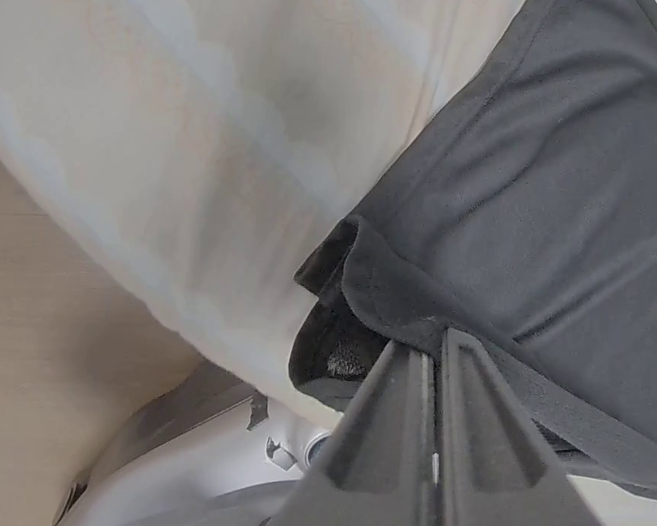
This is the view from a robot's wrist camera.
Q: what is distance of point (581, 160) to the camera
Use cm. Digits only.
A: 19.6
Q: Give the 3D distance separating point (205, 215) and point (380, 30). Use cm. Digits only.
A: 10.9
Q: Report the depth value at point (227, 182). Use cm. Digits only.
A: 15.5
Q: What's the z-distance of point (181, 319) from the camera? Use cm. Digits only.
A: 17.9
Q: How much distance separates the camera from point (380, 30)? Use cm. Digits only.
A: 15.4
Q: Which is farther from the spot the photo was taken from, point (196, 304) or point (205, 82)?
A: point (196, 304)
